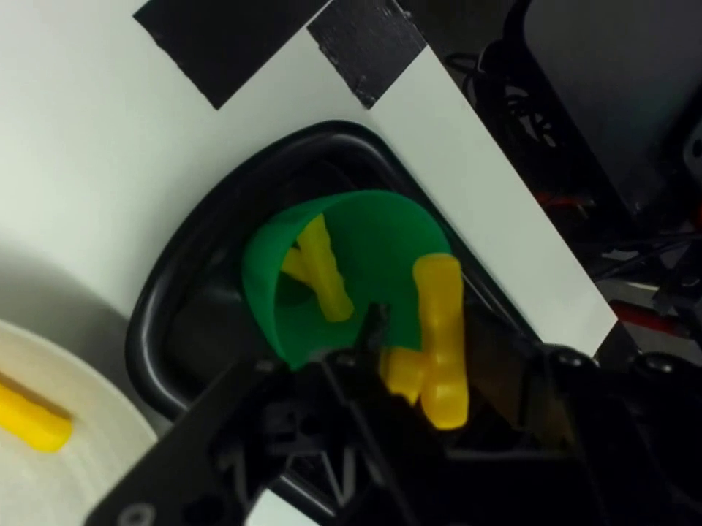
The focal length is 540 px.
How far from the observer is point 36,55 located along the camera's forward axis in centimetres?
20.5

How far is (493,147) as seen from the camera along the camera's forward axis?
0.317 m

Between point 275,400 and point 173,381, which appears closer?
point 275,400

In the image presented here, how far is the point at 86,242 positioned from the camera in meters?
0.223

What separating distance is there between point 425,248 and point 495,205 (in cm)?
12.4

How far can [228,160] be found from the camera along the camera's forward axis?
0.805 feet

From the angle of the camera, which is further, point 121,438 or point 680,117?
point 680,117

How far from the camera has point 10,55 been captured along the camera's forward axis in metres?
0.201

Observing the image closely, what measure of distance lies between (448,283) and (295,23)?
0.505 feet

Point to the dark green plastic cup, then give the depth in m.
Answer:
(369,267), 0.253 m

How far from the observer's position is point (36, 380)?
20.9cm

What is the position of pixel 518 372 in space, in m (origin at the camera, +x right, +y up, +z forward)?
(0.043, -0.028, 0.141)

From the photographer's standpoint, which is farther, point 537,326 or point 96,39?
point 537,326

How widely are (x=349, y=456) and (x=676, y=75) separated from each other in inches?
14.37

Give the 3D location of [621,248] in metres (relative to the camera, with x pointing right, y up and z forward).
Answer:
(0.184, 0.010, 0.376)

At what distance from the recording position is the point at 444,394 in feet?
0.561

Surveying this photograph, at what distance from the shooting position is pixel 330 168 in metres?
0.265

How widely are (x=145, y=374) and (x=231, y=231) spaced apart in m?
0.069
